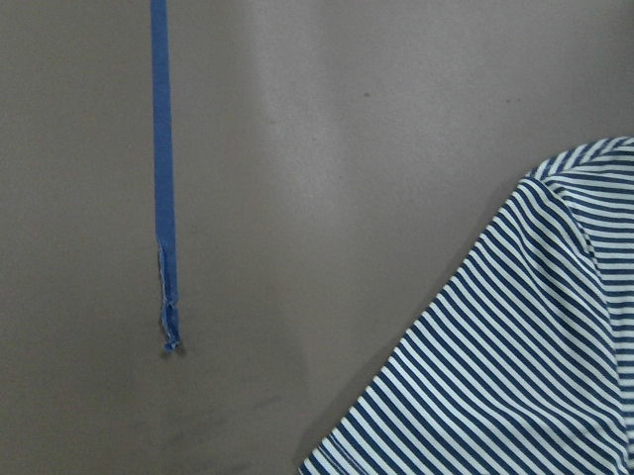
- Is pixel [471, 46] less than 600 millimeters out from the lens? Write 1 for yes and 0 for no.
= 1
- So is pixel [596, 418] further from the camera than 500 millimeters, would you say? Write 1 for yes and 0 for no.
= 0
- Tell me the distance from the camera to pixel [403, 125]. Report lengths in mm. Roughly is fine. Digits only.
= 276
- Distance between pixel [403, 125] and pixel [596, 418] please
Report lengths in mm. Roughly is fine. Digits only.
= 188
- What's the distance to pixel [158, 250] from the camera position (mm)? Roughly is fine. Digits only.
= 240
- what is distance of pixel [496, 426] to the camera
Report lengths in mm. Roughly is fine. Digits only.
= 227
- Say the depth of pixel [34, 87]. Report lengths in mm. Roughly is fine. Digits only.
= 259
